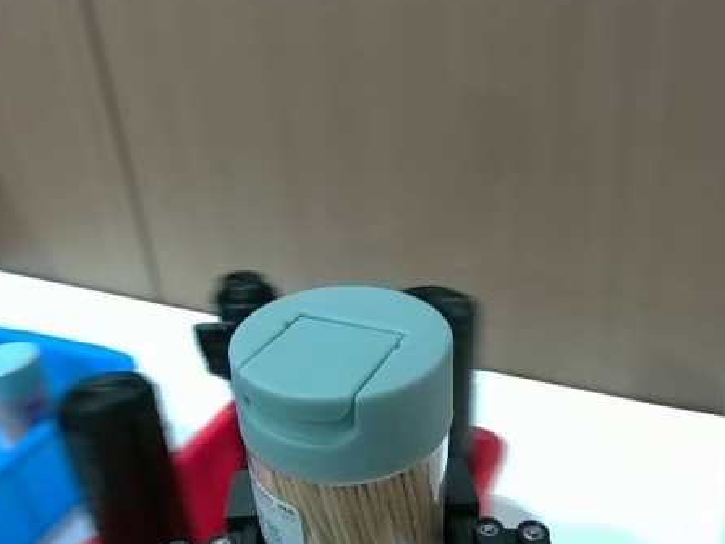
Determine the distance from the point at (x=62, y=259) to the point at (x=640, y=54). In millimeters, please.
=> ~658 mm
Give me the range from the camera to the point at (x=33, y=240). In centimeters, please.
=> Around 77.0 cm.
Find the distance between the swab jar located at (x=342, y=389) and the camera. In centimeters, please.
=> Approximately 11.1 cm.
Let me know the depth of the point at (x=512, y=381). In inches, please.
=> Somewhere near 21.0 in.
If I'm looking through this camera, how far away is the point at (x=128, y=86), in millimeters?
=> About 599 mm.
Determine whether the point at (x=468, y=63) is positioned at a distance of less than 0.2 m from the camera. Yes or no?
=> no
